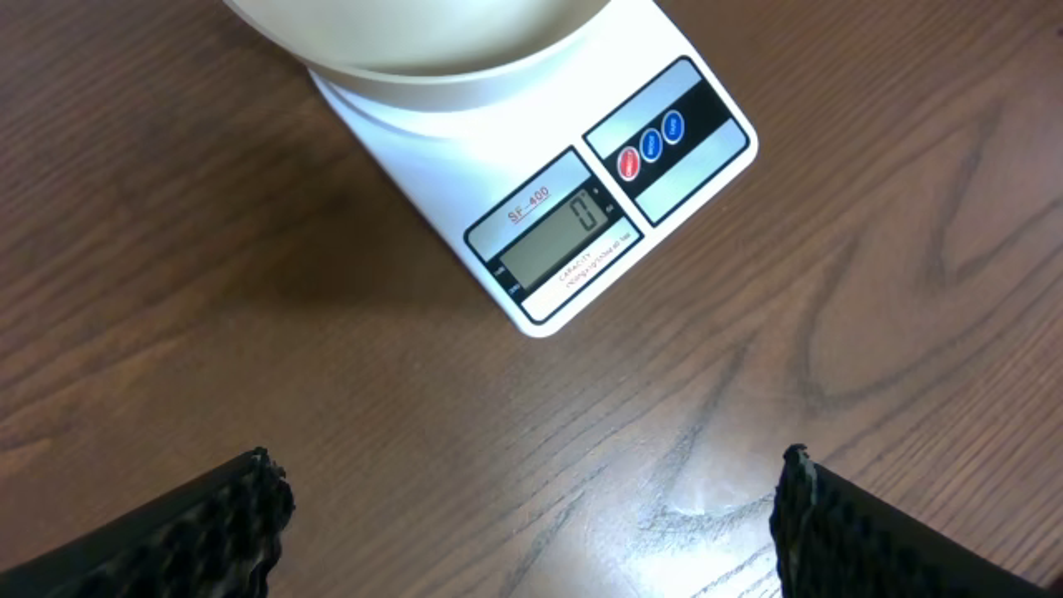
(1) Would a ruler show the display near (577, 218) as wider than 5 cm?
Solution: No.
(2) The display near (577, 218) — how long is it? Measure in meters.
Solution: 0.052 m.
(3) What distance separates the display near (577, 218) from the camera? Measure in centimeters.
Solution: 25.3 cm.
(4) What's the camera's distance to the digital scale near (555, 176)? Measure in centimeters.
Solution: 25.1 cm.
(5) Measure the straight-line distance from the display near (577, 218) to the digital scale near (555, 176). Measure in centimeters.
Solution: 2.2 cm.
